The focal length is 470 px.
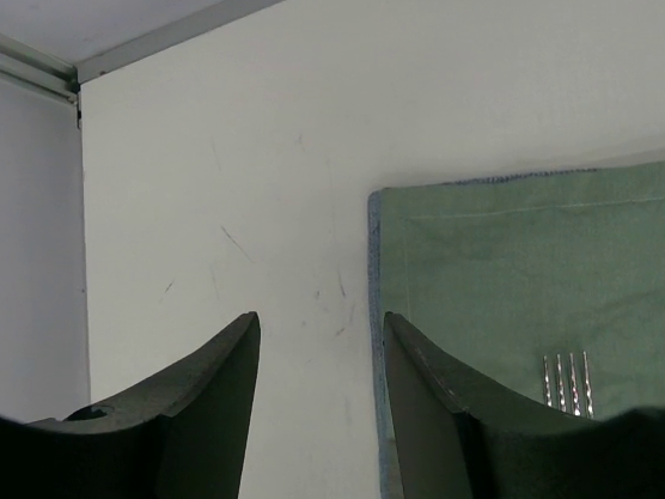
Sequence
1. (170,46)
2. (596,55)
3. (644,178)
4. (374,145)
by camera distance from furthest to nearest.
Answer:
1. (170,46)
2. (374,145)
3. (596,55)
4. (644,178)

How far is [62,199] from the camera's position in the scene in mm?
495

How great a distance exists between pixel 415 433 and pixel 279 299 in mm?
255

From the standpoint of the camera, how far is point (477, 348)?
0.280 meters

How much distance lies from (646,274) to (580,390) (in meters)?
0.071

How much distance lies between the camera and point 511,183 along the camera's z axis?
0.277 m

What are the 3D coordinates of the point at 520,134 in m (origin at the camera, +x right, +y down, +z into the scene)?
(0.113, -0.069, 0.286)

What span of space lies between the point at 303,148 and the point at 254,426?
0.211 m

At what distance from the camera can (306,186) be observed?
0.345 meters

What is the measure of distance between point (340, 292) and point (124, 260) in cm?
21.6

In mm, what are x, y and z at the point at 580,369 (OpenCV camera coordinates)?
(137, 66, 257)

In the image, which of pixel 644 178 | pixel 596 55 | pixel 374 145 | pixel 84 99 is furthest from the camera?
pixel 84 99

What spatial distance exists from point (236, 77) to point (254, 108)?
0.112 feet

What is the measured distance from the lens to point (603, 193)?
0.255 metres

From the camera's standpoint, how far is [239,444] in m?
0.115

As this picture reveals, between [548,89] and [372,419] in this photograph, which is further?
[372,419]

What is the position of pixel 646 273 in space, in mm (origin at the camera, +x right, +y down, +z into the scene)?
(165, 13, 246)

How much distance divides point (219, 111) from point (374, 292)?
201 millimetres

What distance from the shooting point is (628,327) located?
249mm

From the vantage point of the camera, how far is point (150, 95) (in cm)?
42.4

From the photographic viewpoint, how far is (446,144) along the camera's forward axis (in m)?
0.304

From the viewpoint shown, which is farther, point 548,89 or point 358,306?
point 358,306

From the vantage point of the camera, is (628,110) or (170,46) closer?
(628,110)
